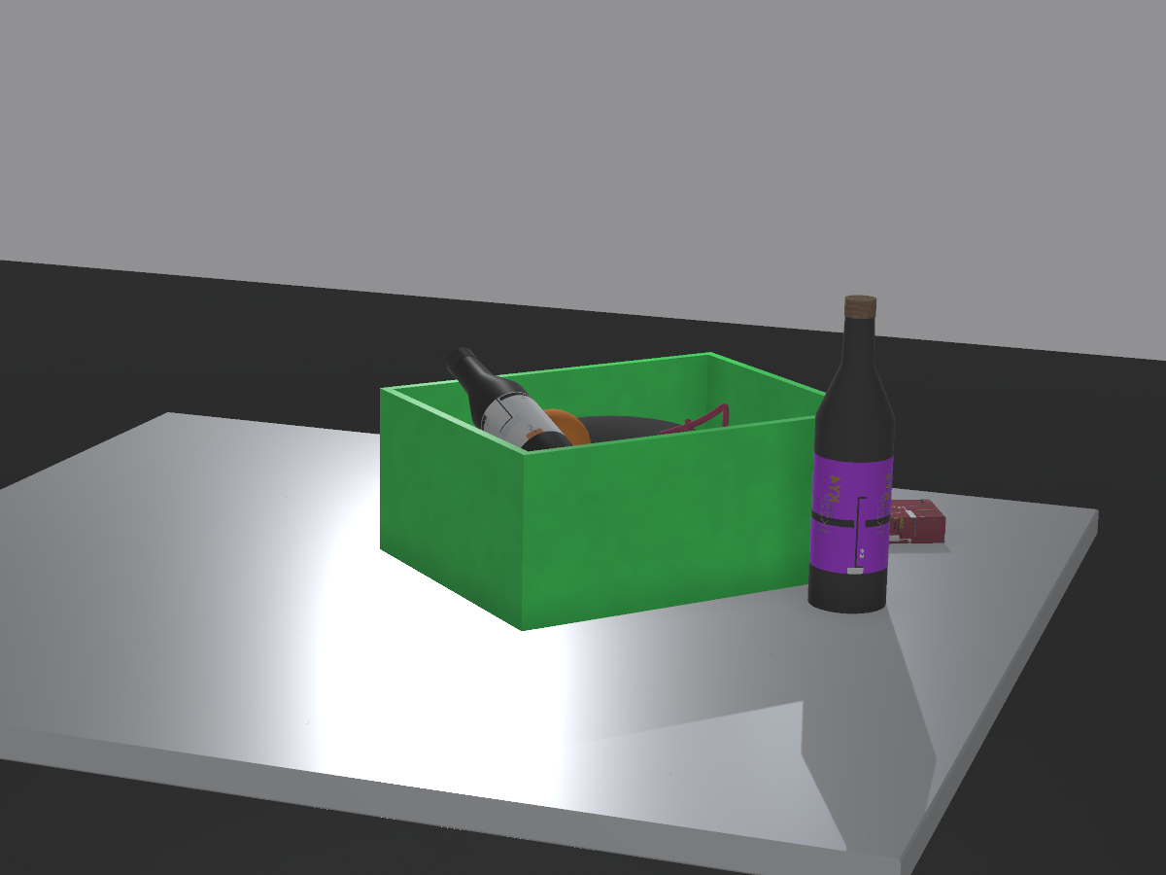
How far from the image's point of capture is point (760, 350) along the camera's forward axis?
7055 millimetres

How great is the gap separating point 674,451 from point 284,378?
13.839ft

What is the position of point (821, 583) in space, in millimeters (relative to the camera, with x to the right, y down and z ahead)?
(230, 141, 2520)

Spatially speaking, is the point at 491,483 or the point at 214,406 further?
the point at 214,406

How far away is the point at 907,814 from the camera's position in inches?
79.86

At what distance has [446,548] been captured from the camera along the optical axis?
2560 millimetres

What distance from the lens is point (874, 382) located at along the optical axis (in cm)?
248.1

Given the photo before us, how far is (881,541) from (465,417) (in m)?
0.47

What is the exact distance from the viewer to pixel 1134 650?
15.290ft

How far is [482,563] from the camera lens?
249.7cm

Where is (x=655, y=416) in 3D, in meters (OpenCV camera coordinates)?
(0.078, -0.023, 2.819)

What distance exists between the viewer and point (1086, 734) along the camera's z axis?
4.24m

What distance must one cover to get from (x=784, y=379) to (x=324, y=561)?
0.51 metres

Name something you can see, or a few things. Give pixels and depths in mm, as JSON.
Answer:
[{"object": "bottle", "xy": [852, 476], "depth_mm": 2481}]

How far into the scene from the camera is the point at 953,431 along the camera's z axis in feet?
20.40

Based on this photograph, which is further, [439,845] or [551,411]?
[439,845]

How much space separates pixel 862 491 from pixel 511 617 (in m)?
0.35

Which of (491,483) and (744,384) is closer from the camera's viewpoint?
(491,483)
